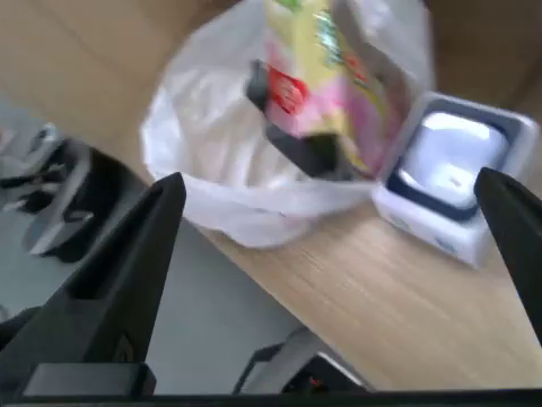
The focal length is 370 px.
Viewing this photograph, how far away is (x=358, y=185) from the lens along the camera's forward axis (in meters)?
0.324

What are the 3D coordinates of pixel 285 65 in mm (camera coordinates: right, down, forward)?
(12, -113, 299)

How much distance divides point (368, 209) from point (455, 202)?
0.107 m

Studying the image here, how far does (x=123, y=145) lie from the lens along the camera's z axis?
671 millimetres

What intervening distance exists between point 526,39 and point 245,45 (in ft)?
0.947

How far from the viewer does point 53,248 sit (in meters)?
1.620

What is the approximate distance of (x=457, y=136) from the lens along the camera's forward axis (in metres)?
0.275

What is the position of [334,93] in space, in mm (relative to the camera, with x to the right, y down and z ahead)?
(46, -79, 259)

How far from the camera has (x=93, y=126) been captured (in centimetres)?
66.4

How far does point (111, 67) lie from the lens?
2.099ft

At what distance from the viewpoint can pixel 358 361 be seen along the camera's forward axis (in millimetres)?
305

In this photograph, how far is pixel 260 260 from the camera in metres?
0.402

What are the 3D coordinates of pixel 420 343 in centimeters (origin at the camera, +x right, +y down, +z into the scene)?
(12.0, 11.1, 28.6)

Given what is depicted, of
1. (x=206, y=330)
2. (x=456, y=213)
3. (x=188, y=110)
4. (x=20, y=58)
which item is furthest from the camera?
(x=206, y=330)

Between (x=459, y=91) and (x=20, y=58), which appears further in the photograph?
(x=20, y=58)

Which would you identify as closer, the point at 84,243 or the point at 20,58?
the point at 20,58

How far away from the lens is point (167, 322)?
1.393 m

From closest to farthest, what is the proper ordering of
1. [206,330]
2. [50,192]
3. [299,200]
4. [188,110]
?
[299,200]
[188,110]
[206,330]
[50,192]

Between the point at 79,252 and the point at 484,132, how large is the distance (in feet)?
5.846

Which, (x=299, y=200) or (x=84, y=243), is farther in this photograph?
(x=84, y=243)

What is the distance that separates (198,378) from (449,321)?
1117 mm

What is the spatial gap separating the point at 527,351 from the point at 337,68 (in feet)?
0.796

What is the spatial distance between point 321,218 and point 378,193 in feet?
0.310
